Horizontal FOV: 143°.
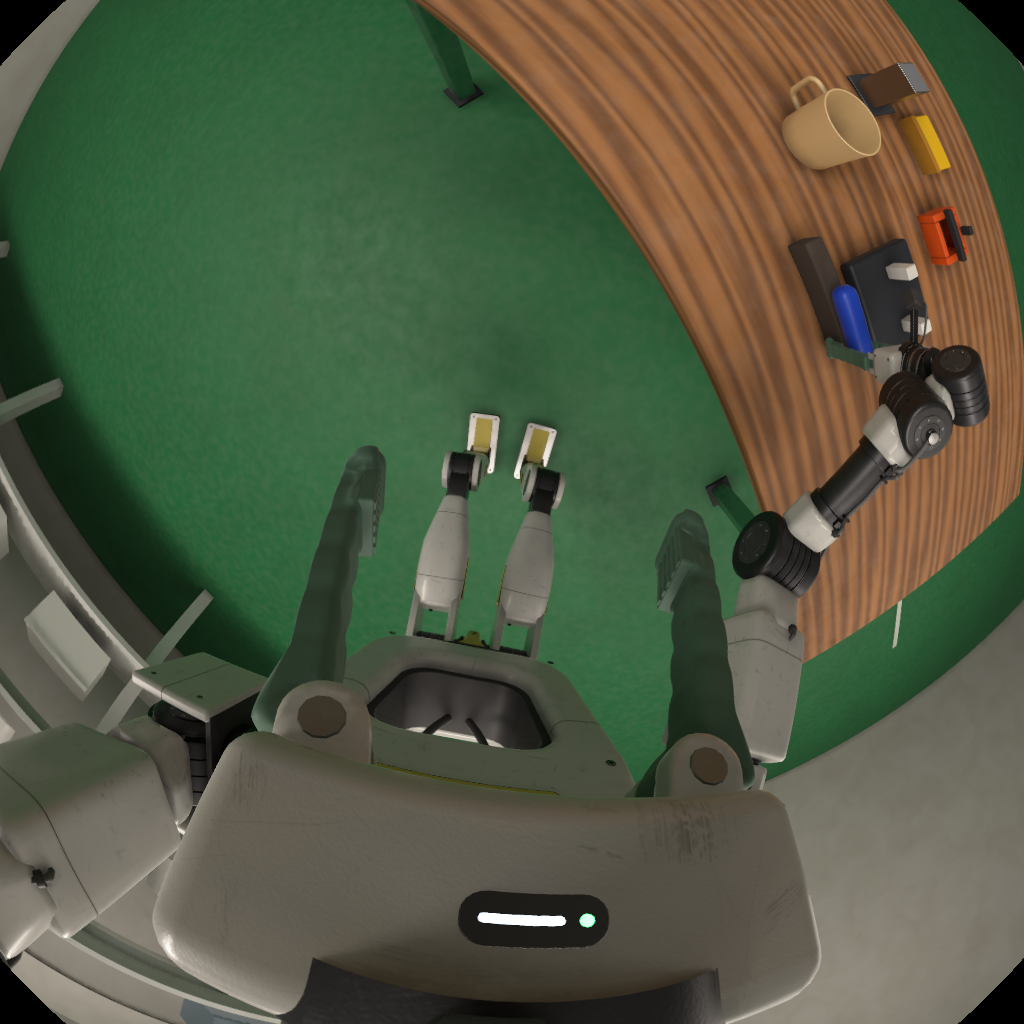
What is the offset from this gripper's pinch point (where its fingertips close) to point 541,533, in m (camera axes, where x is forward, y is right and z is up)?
(0.728, 0.058, -0.049)

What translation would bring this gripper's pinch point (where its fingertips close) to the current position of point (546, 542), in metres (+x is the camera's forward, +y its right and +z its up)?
(0.719, 0.069, -0.068)

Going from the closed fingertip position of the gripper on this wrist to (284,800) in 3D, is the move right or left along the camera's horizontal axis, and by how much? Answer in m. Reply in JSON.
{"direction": "left", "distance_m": 0.038}

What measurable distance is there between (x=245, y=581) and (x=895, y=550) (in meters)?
2.74

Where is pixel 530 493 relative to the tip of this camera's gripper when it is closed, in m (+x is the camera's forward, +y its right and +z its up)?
(0.793, 0.037, 0.043)

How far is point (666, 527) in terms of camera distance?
63.66 inches

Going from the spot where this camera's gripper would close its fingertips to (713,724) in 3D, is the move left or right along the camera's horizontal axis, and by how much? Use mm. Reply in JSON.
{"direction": "right", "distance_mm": 40}

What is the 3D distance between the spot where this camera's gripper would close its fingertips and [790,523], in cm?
43.7

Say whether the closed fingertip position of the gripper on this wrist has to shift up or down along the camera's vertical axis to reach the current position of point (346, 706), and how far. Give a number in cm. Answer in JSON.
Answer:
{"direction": "down", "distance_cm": 3.7}

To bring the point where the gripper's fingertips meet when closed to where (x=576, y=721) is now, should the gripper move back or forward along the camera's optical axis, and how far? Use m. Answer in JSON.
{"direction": "forward", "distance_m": 0.305}

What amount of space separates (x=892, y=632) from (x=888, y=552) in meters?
2.30

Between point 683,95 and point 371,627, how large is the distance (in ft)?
7.50

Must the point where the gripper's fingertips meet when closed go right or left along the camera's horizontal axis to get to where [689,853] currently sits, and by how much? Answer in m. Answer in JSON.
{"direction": "right", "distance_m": 0.019}

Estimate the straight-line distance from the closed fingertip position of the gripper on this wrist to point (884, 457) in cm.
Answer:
45.2

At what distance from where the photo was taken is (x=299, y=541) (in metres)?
1.77

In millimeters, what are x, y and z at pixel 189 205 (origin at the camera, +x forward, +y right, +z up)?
(1001, -1379, 1311)

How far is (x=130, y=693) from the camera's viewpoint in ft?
4.17

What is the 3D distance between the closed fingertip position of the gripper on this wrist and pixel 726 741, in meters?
0.12

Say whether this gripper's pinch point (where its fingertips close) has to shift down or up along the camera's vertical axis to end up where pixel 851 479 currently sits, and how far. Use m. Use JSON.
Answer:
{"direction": "up", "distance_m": 0.038}

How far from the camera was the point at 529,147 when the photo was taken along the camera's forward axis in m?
0.97
